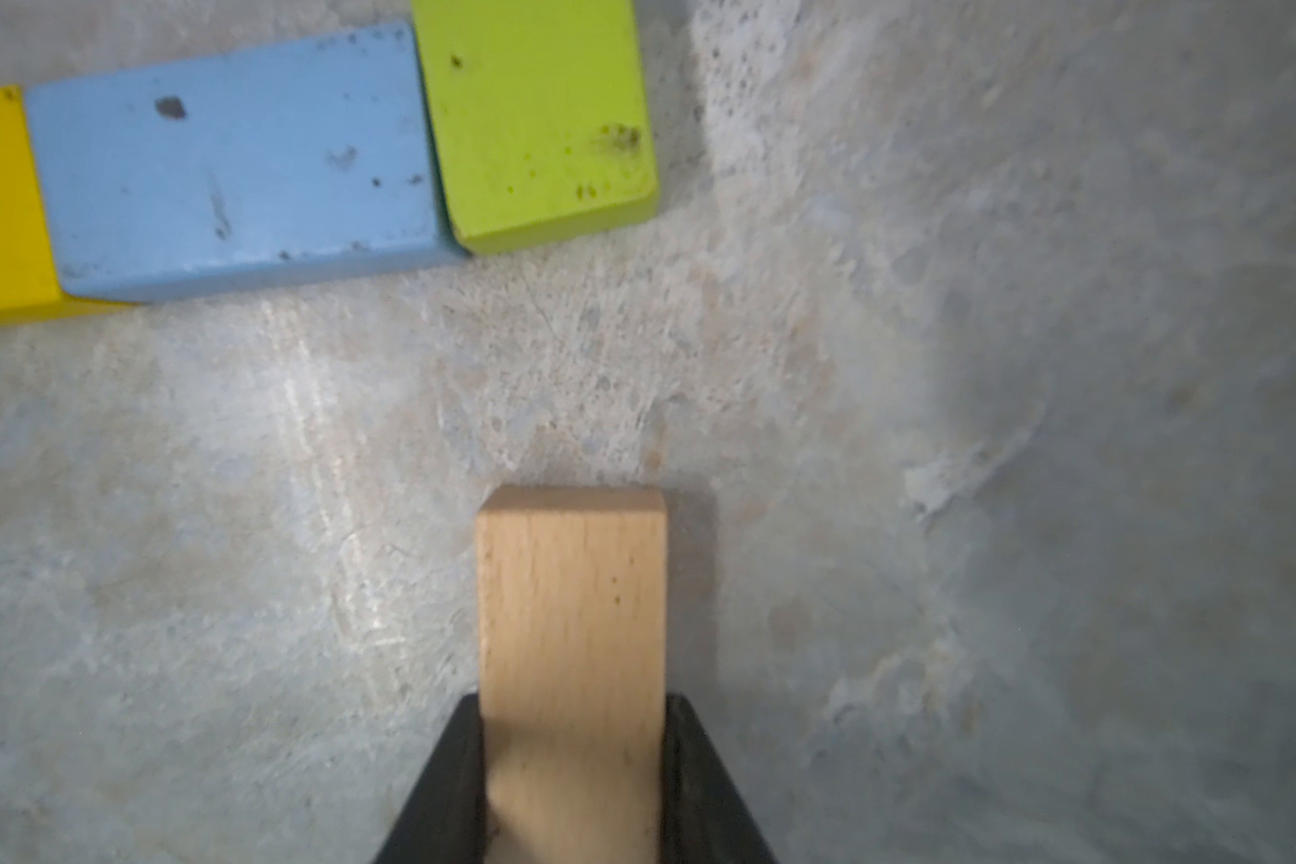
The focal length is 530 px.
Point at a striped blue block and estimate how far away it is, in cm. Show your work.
Position in the image: (245, 170)
Opposite edges: (45, 208), (431, 140)
Span in pixels = √((431 − 45)² + (208 − 140)²) = 392 px
Real span ≈ 6.1 cm
Depth = focal length × real span / span in pixels = 530 × 6.1 / 392 = 8.2 cm
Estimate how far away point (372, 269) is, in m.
0.09
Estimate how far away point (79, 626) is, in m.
0.11
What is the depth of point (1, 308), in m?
0.09
